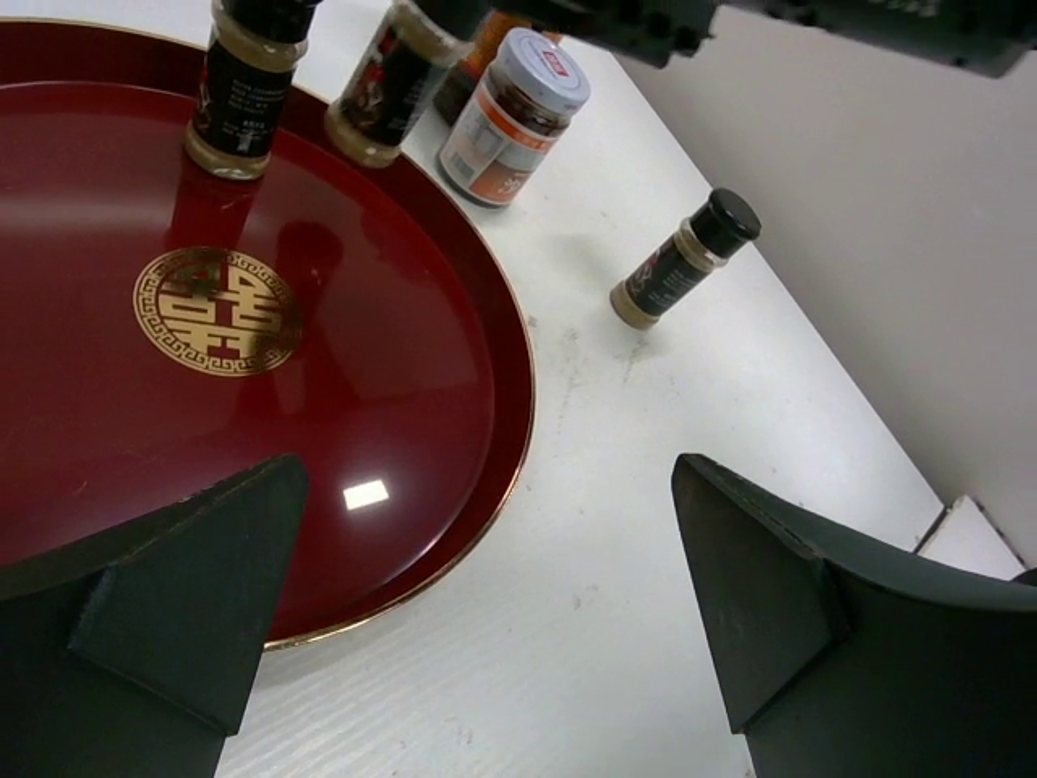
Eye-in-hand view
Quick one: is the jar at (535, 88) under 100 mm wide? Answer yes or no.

yes

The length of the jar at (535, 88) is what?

107 mm

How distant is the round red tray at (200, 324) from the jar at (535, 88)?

228 mm

